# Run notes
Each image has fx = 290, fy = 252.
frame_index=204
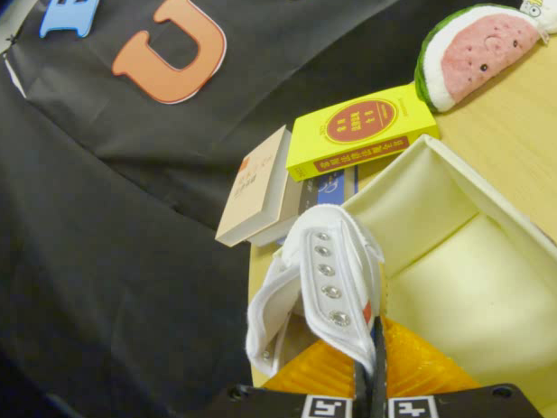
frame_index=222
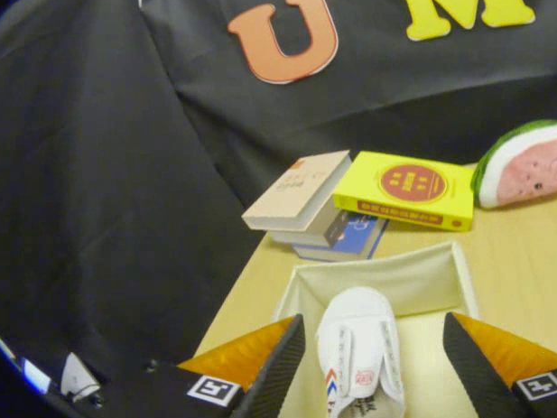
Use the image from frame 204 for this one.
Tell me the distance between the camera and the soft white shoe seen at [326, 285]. The depth is 0.129 meters.
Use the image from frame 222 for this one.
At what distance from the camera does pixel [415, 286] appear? About 0.284 meters.
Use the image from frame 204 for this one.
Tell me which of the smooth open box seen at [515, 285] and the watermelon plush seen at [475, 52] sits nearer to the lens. That's the smooth open box.
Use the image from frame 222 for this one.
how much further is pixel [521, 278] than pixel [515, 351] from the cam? It's 0.218 meters deeper.
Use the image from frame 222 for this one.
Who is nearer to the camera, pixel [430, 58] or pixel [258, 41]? Looks like pixel [430, 58].
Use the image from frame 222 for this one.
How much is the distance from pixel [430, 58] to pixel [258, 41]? Around 0.482 meters, point to point.
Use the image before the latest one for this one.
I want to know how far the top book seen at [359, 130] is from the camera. Looks like 0.451 meters.
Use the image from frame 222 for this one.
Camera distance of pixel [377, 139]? It's 0.739 meters away.
